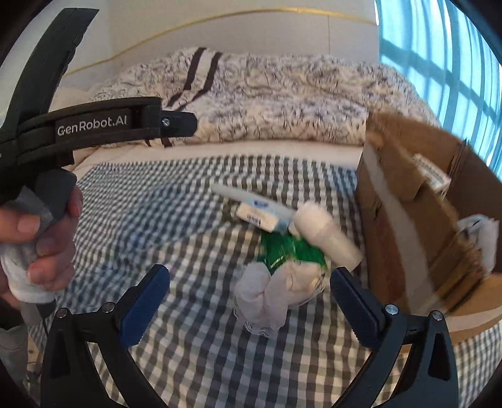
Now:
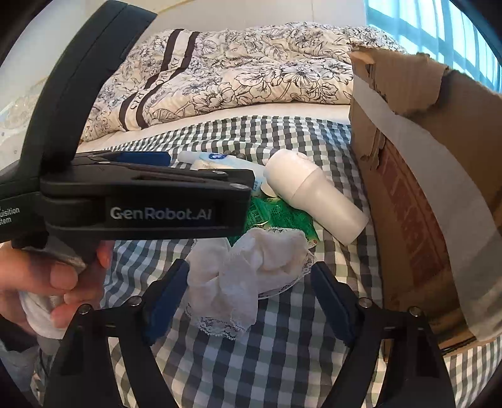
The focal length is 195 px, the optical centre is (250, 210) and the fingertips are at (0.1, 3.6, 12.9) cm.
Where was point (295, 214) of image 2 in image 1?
[312, 249]
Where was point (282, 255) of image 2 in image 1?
[304, 280]
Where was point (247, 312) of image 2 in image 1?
[280, 318]
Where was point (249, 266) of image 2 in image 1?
[285, 287]
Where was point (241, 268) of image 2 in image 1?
[280, 289]
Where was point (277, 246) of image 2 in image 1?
[302, 274]
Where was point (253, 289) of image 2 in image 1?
[285, 302]
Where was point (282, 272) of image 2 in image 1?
[303, 291]
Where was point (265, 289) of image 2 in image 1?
[292, 302]
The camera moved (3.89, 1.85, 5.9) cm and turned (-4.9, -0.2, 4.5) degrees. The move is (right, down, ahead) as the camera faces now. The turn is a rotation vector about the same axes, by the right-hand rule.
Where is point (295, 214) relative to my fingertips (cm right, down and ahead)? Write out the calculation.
Match in image 1: (312, 249)
Lens distortion: too large to triangulate
Depth ~ 16.2 cm
Right of the camera = (x - centre x) * depth / focal length = (295 - 250) * 16.2 / 195 = 3.7 cm
Down from the camera = (y - centre y) * depth / focal length = (214 - 210) * 16.2 / 195 = 0.3 cm
Offset = (right, down, depth) - fingertips = (3.7, 0.3, 16.2) - (0.1, 3.6, 12.9) = (3.6, -3.3, 3.3) cm
Would closing now pinch that exact spot? no
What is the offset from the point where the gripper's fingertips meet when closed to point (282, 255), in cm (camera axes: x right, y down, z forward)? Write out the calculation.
Match in image 1: (304, 280)
Lens distortion: too large to triangulate
Depth ~ 12.1 cm
Right of the camera = (x - centre x) * depth / focal length = (282 - 250) * 12.1 / 195 = 2.0 cm
Down from the camera = (y - centre y) * depth / focal length = (255 - 210) * 12.1 / 195 = 2.8 cm
Offset = (right, down, depth) - fingertips = (2.0, 2.8, 12.1) - (0.1, 3.6, 12.9) = (1.9, -0.8, -0.8) cm
Would closing now pinch that exact spot? yes
